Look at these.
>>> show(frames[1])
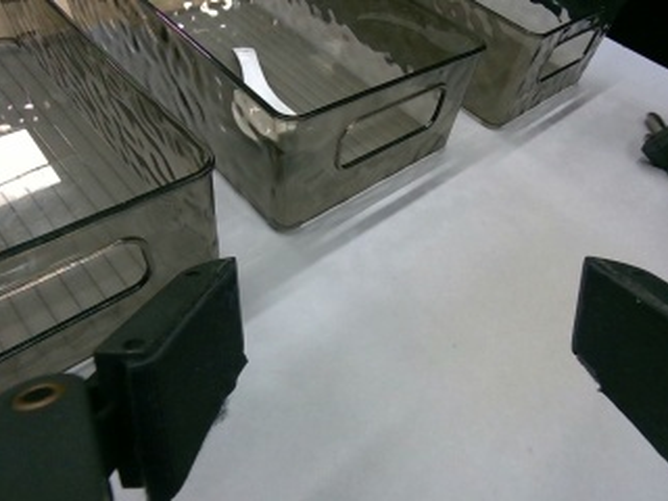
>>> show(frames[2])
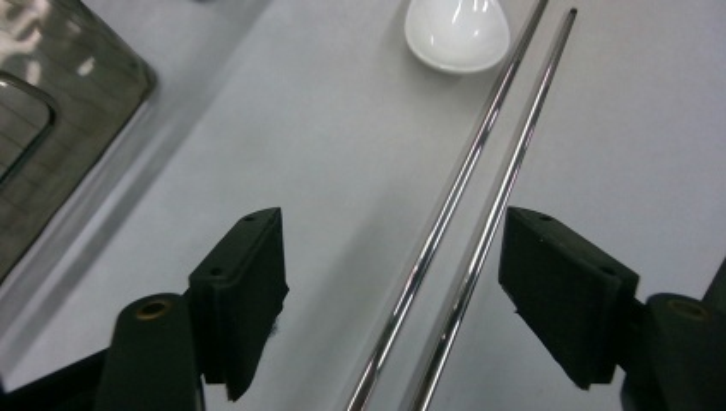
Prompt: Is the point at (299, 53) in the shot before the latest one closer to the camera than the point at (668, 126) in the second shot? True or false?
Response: False

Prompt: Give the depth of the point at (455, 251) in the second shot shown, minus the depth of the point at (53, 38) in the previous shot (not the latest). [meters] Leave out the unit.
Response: -0.106

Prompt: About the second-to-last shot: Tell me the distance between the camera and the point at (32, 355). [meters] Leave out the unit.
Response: 0.172

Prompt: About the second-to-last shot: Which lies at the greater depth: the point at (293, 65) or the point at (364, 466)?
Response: point at (293, 65)

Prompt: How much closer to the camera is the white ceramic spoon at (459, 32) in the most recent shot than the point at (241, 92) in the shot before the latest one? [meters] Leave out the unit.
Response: 0.044

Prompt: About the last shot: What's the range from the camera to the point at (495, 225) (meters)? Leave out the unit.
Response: 0.155

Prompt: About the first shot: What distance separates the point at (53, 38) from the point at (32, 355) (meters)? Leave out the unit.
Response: 0.181

